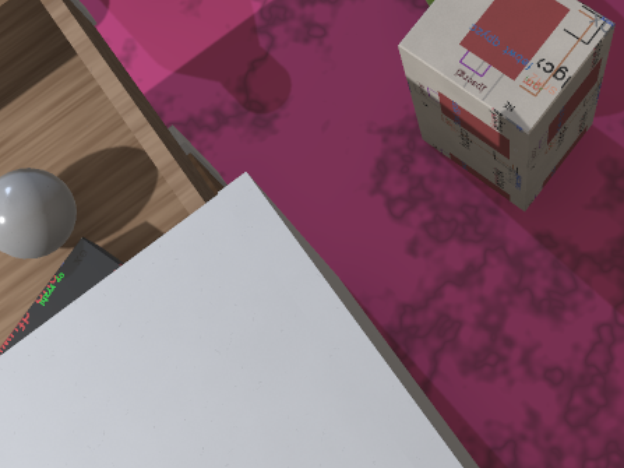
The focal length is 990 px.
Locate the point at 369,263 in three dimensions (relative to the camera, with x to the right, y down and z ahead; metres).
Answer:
(0.034, 0.017, 0.580)

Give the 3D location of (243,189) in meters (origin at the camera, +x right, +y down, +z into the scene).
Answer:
(-0.026, -0.017, 0.377)

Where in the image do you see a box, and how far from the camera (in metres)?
[506,73], 0.446 metres

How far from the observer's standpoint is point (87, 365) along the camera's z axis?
373 millimetres

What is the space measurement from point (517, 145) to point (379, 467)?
0.615 feet

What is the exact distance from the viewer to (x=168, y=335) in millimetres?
370

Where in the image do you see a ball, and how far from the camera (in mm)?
(28, 213), 455 mm

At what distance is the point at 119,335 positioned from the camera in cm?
37.3

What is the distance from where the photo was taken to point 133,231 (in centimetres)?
48.7

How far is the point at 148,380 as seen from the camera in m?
0.37

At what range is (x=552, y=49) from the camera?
444 mm

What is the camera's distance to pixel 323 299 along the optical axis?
36.1 centimetres

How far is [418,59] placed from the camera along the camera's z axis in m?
0.46
